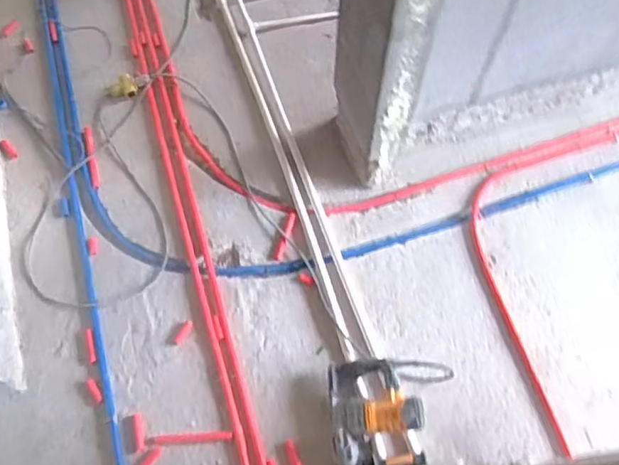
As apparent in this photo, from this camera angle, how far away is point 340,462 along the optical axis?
1.383 metres

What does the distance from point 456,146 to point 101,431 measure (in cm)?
136.2

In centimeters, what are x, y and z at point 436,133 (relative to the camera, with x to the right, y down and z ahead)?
(41.4, -32.2, 180.0)

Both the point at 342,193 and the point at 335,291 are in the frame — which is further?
the point at 342,193

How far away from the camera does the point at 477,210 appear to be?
69.67 inches

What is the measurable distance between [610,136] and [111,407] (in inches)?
69.80

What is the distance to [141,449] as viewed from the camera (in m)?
1.428

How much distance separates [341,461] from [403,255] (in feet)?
2.012

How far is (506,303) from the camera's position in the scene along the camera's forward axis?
1.603 metres

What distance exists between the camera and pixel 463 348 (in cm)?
156.0

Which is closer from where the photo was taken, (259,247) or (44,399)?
(44,399)

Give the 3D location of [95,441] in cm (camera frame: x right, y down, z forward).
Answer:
(-54.1, 52.9, 143.1)

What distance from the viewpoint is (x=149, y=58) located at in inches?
78.58

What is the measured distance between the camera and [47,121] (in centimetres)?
188.4

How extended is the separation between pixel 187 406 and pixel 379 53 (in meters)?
1.015

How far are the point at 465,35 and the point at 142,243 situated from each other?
110.6cm

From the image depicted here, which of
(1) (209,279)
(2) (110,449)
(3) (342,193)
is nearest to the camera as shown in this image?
(2) (110,449)

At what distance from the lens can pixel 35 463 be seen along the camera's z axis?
1433 mm

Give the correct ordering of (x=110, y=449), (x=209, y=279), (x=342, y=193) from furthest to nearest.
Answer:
(x=342, y=193), (x=209, y=279), (x=110, y=449)

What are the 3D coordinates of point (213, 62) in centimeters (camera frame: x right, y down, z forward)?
(-34.4, -61.2, 199.6)

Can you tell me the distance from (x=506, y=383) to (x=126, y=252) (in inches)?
45.02

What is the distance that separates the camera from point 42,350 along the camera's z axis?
153.4cm
